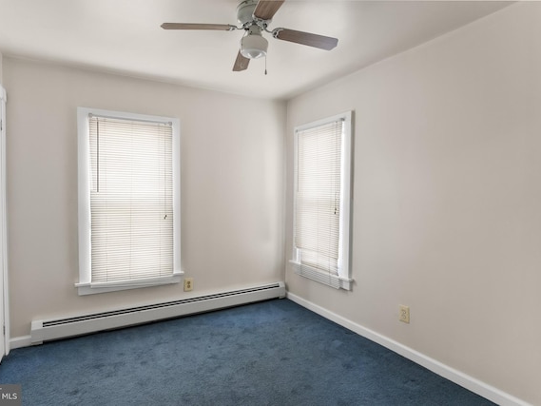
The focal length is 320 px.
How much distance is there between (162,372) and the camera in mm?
2332

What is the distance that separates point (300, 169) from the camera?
3.76m

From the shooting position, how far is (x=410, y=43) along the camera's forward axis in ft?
8.12

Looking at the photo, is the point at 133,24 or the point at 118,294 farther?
the point at 118,294

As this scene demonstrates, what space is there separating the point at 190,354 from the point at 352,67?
2891 millimetres

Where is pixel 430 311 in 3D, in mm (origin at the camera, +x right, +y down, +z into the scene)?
(1216, 827, 2459)

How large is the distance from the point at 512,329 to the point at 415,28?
208 centimetres

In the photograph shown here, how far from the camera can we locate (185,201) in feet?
11.3

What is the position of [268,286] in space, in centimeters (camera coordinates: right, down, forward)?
(-3, 104, 394)

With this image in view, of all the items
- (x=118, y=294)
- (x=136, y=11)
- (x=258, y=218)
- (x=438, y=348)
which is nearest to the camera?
(x=136, y=11)

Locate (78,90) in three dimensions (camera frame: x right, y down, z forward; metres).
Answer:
(-1.78, -1.04, 2.87)

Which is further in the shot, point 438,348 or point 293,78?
point 293,78

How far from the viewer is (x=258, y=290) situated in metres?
3.83

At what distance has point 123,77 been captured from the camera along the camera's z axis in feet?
10.1

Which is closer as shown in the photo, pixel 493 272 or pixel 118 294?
pixel 493 272

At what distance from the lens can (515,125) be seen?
1.99 m

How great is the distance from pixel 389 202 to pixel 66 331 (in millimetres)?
3083

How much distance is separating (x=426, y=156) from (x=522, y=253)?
0.90 m

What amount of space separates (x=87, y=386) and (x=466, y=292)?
2.70m

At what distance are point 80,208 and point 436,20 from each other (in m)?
3.23

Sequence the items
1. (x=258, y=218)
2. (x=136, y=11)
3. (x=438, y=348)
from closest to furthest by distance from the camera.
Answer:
(x=136, y=11), (x=438, y=348), (x=258, y=218)

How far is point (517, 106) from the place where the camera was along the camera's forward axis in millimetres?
1981

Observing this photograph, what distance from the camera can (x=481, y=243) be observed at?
216 centimetres
